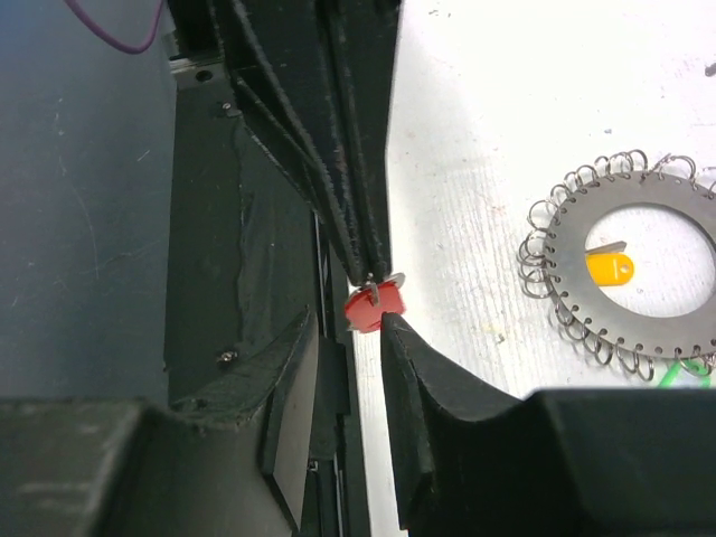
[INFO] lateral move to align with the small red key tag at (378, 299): 1 centimetre to the right
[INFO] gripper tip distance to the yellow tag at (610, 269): 24 centimetres
